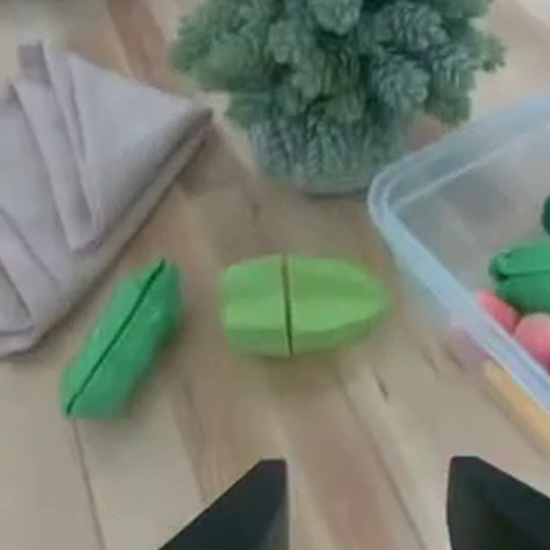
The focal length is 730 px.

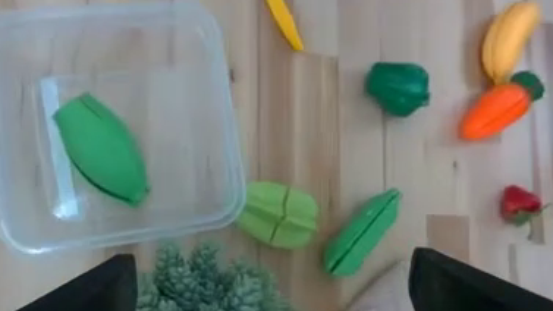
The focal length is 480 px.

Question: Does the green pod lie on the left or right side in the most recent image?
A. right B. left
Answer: B. left

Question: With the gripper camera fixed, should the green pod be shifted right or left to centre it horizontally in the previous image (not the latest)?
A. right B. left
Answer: A. right

